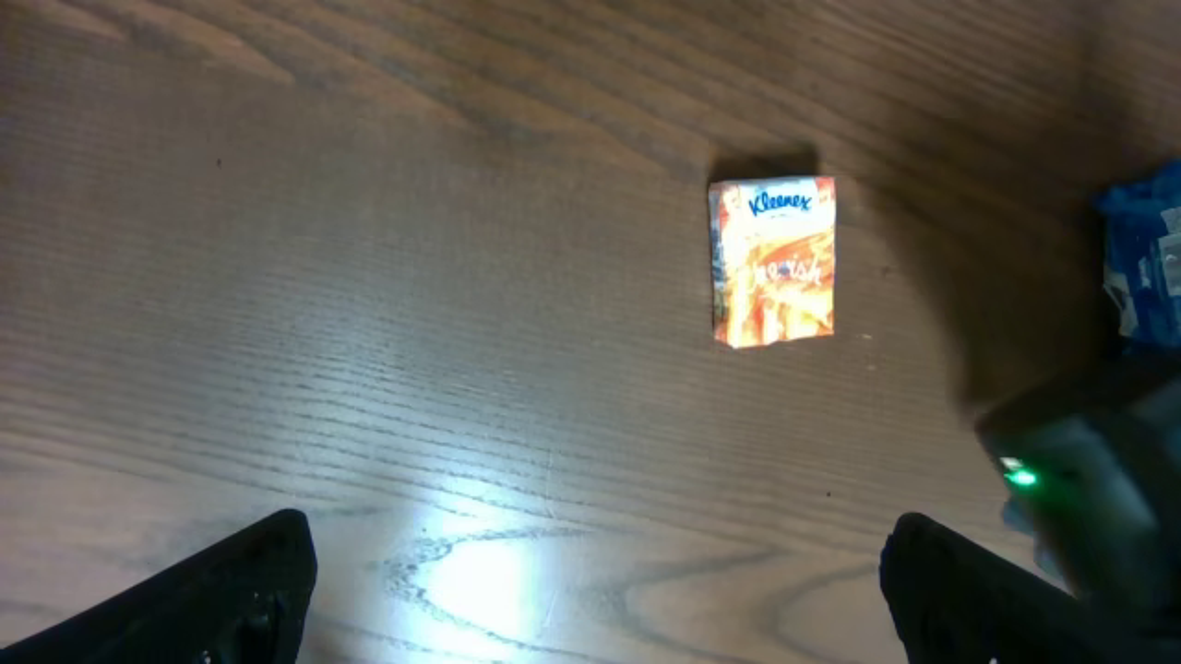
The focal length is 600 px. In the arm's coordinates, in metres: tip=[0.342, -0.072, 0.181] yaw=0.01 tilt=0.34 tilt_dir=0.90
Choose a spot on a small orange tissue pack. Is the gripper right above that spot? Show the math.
Small orange tissue pack: at (772, 214)
Spot straight below the gripper: (503, 325)
Gap right in the picture ≈ 0.115 m
Gap up in the picture ≈ 0.052 m
Picture right, in the arm's axes = (cos(yaw), sin(yaw)) = (cos(0.01), sin(0.01)) = (1.000, 0.010)
Picture up, in the arm's axes = (-sin(yaw), cos(yaw)) = (-0.010, 1.000)
Move = gap right × picture right + gap up × picture up = 0.115 × (1.000, 0.010) + 0.052 × (-0.010, 1.000) = (0.114, 0.053) m
Goal = tip + move = (0.342, -0.072) + (0.114, 0.053) = (0.456, -0.019) m
Distance to move = √(0.114² + 0.053²) = 0.126 m
Lined up (within 0.02 m)? 0.126 ≥ 0.02, so no
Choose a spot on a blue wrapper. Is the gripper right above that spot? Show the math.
Blue wrapper: at (1137, 205)
Spot straight below the gripper: (503, 325)
Gap right in the picture ≈ 0.321 m
Gap up in the picture ≈ 0.060 m
Picture right, in the arm's axes = (cos(yaw), sin(yaw)) = (cos(0.01), sin(0.01)) = (1.000, 0.010)
Picture up, in the arm's axes = (-sin(yaw), cos(yaw)) = (-0.010, 1.000)
Move = gap right × picture right + gap up × picture up = 0.321 × (1.000, 0.010) + 0.060 × (-0.010, 1.000) = (0.320, 0.063) m
Goal = tip + move = (0.342, -0.072) + (0.320, 0.063) = (0.662, -0.009) m
Distance to move = √(0.320² + 0.063²) = 0.326 m
Lined up (within 0.02 m)? 0.326 ≥ 0.02, so no
